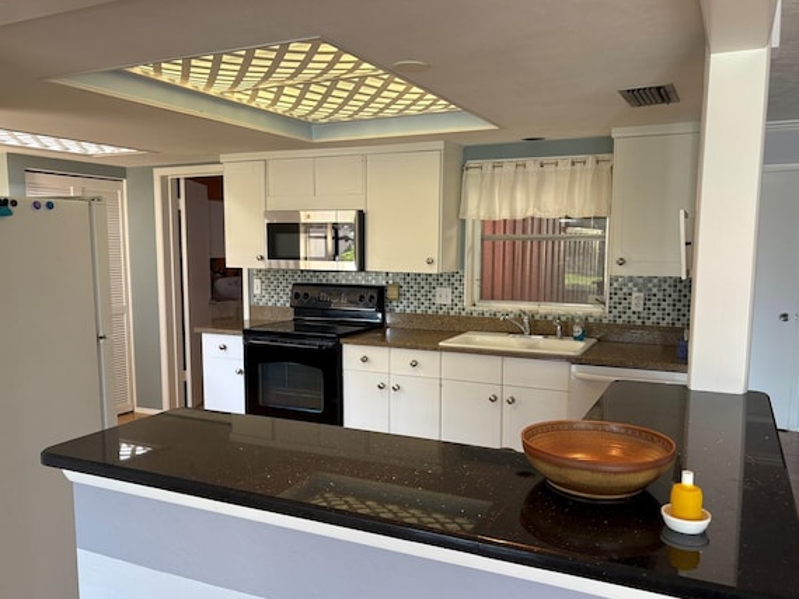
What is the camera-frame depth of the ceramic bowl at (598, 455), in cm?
128.6
